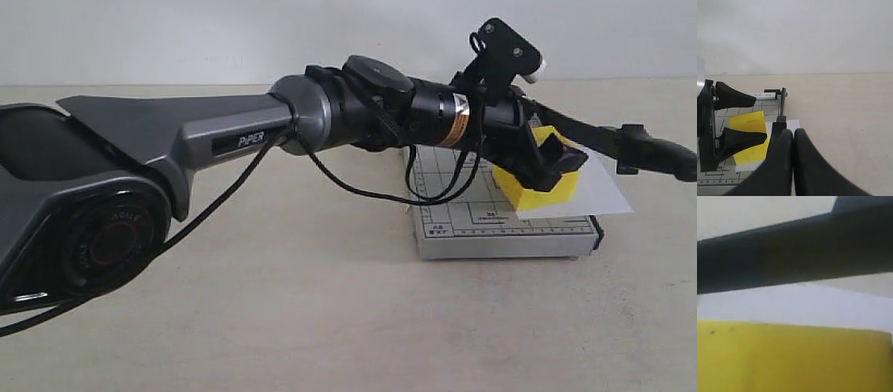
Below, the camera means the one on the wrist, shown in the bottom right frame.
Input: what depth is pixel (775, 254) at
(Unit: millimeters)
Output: 153 mm.
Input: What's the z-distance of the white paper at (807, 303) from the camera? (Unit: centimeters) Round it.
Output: 26 cm.
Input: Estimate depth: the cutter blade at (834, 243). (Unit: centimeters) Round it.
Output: 14 cm.
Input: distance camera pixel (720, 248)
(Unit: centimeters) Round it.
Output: 16 cm.
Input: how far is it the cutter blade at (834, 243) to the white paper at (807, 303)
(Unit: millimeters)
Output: 123 mm.
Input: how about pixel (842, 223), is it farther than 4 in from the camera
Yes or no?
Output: Yes.
